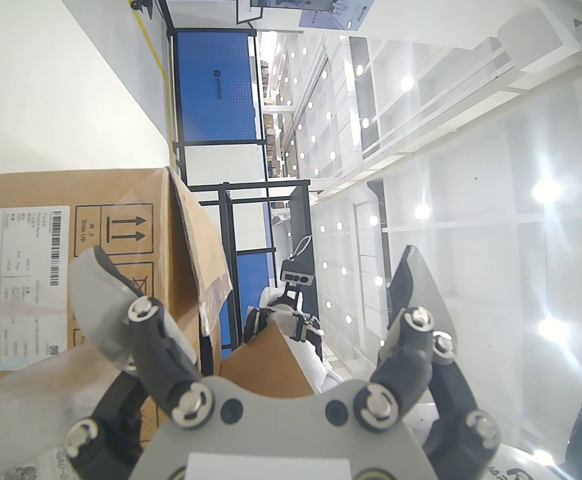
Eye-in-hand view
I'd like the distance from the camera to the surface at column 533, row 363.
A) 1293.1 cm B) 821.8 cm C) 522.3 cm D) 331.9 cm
D
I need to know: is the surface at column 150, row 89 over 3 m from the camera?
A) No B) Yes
A
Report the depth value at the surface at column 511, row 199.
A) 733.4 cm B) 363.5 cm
B
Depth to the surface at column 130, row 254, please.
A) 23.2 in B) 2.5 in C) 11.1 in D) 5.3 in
D
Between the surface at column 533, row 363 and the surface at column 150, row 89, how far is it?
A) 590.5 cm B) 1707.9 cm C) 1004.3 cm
A
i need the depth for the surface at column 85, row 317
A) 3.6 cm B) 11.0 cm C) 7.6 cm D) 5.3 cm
C
